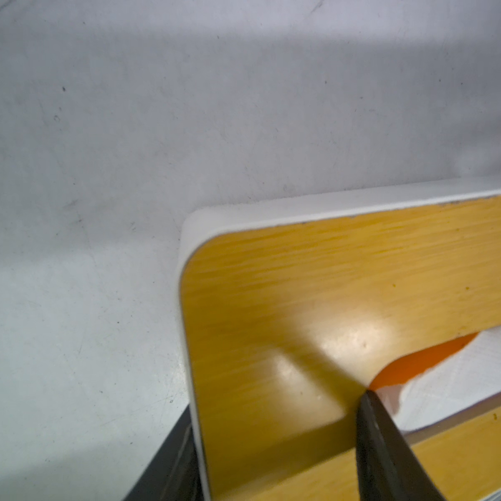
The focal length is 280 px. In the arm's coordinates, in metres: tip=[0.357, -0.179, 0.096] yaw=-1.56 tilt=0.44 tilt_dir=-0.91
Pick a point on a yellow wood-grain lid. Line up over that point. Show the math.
Yellow wood-grain lid: at (326, 281)
Where the gripper would land: (264, 411)
Error right in the picture ~ 0.011 m
Error up in the picture ~ 0.047 m
Picture right, in the arm's axes = (cos(yaw), sin(yaw)) = (cos(-1.56), sin(-1.56)) = (0.011, -1.000)
Picture up, in the arm's axes = (-sin(yaw), cos(yaw)) = (1.000, 0.011)
Move = error right * picture right + error up * picture up = 0.011 * (0.011, -1.000) + 0.047 * (1.000, 0.011) = (0.047, -0.010) m
Goal = tip + move = (0.357, -0.179) + (0.047, -0.010) = (0.404, -0.189) m
Distance to move = sqrt(0.047**2 + (-0.010)**2) = 0.048 m
Lined up to begin with (within 0.02 m)? 0.048 >= 0.02, so no
